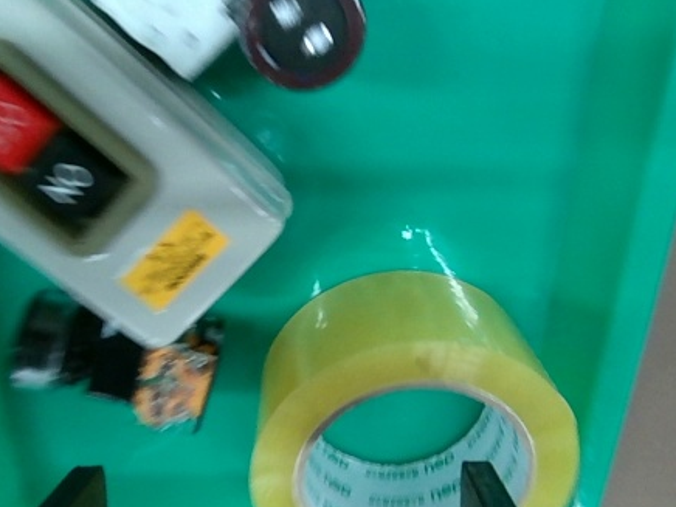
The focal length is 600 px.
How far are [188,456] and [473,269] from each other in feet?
0.464

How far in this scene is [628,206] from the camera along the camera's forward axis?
19.7cm

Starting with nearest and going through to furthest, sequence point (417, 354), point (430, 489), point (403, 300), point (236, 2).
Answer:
point (236, 2), point (417, 354), point (403, 300), point (430, 489)

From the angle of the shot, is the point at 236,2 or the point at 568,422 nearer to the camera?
the point at 236,2

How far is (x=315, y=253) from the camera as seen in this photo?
0.715ft

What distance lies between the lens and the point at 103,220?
0.502ft

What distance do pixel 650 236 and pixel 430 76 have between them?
0.089m

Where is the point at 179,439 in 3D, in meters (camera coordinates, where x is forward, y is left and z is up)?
(0.248, 0.066, -0.077)

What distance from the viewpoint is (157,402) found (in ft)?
0.673

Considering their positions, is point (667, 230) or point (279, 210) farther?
point (667, 230)

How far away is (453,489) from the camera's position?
9.62 inches

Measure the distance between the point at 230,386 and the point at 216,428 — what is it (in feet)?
0.073

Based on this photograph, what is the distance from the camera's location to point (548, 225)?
0.218 metres

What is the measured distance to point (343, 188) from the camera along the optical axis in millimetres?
208

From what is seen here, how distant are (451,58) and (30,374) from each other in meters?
0.169

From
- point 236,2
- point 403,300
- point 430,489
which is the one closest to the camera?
point 236,2

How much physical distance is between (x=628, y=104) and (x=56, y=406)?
23.6 cm

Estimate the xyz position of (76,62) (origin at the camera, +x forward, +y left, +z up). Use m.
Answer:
(0.140, 0.062, 0.045)

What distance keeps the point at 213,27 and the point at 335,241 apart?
9.0cm

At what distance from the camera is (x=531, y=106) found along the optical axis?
0.657 feet

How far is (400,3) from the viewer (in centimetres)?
18.4

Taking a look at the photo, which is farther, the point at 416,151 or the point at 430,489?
the point at 430,489

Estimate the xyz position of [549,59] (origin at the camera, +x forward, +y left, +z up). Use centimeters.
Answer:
(19.4, -6.8, 6.3)
